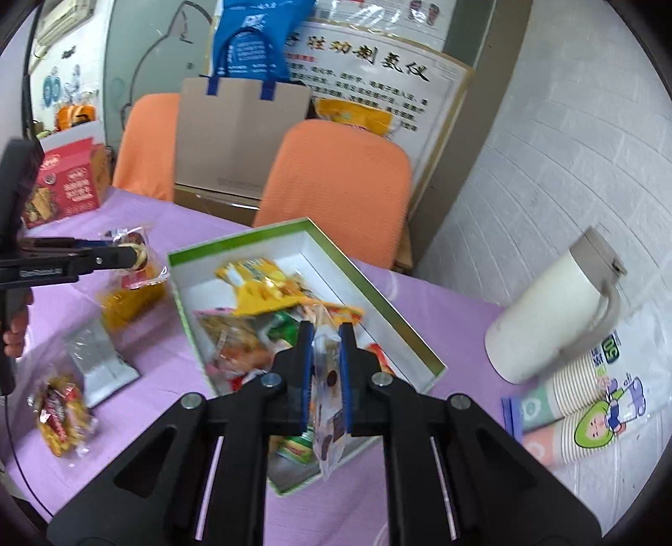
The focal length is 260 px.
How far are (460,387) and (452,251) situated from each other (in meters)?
0.639

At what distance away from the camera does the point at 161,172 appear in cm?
75.6

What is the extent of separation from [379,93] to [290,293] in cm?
78.1

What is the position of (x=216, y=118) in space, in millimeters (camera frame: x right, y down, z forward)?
(-318, -431, 627)

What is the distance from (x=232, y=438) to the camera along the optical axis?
4.8 cm

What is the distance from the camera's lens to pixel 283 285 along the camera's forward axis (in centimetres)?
29.5

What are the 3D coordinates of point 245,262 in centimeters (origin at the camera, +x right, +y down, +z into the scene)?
(-10.4, -0.2, 32.8)

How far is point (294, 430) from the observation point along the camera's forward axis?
0.199ft

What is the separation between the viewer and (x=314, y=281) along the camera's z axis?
374 mm

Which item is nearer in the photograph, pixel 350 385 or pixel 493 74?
pixel 350 385

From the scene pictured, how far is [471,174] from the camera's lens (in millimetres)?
799

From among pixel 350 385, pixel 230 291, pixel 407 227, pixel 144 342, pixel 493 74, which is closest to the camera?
pixel 350 385

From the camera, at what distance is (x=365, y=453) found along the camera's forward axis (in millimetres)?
212

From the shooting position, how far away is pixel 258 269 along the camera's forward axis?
1.043 ft

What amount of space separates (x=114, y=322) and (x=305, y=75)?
912 millimetres

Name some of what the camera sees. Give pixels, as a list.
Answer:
- box (378,290)
- clear cookie packet (328,391)
- white thermos (555,307)
- candy bag (59,416)
- silver packet (97,361)
- red carton (72,185)

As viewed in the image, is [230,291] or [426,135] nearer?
[230,291]

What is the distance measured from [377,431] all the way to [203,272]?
305mm
